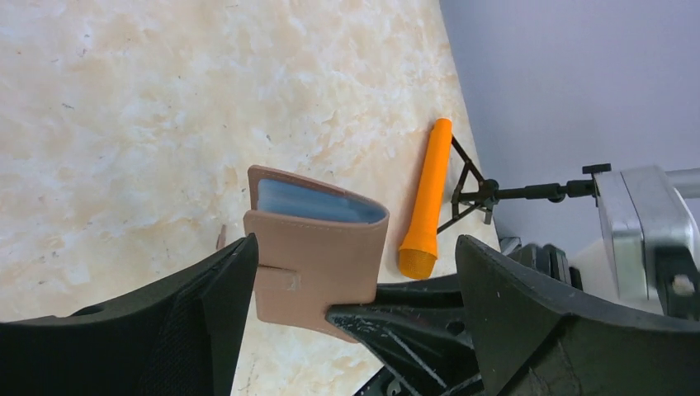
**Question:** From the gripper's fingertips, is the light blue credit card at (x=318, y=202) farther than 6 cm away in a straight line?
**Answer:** no

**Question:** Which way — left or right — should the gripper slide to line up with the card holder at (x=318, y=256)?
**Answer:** left

